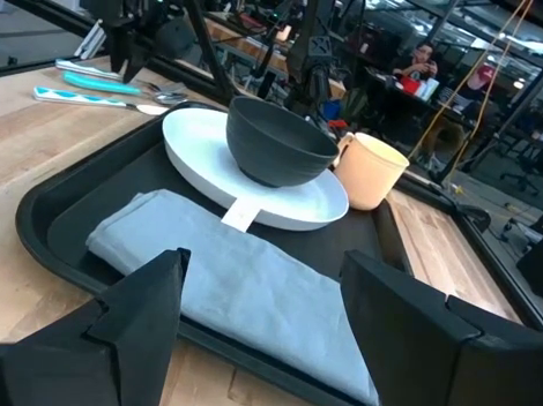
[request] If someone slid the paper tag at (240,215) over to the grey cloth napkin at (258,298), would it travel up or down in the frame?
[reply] down
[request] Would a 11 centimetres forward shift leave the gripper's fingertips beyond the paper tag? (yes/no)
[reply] No.
